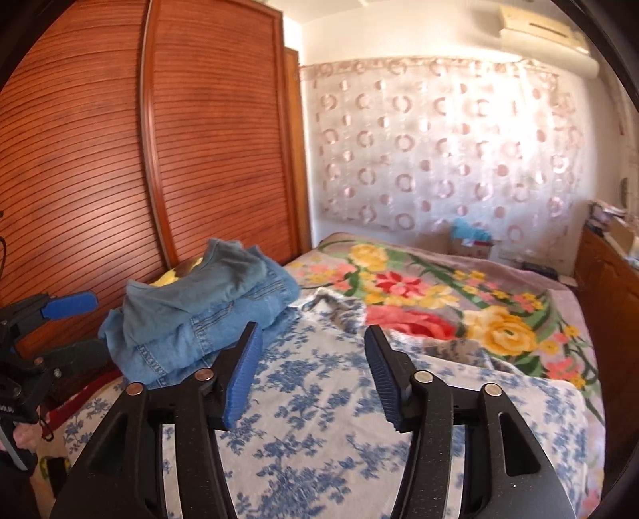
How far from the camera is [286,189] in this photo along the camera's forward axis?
1.23m

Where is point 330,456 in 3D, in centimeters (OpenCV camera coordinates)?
(1.9, 20.6, 20.3)

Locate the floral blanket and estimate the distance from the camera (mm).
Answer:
(459, 304), 843 mm

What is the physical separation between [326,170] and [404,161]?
717 millimetres

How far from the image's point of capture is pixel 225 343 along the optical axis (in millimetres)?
297

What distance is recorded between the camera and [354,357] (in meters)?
0.34

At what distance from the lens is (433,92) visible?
1.33m

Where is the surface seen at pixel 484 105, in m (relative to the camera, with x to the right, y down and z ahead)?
(1.232, -1.133, 1.160)

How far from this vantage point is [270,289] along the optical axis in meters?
0.34

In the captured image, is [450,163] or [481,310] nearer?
[481,310]

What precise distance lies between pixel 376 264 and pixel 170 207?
36.31 inches

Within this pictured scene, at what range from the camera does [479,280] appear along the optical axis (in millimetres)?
945

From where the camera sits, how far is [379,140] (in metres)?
1.74

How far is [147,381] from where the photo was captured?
228 mm

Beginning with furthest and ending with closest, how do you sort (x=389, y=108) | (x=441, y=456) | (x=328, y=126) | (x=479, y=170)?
(x=328, y=126) > (x=389, y=108) > (x=479, y=170) > (x=441, y=456)

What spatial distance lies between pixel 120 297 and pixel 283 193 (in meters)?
0.90

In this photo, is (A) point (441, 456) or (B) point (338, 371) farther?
(B) point (338, 371)

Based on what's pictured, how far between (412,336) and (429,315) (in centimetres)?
17.0
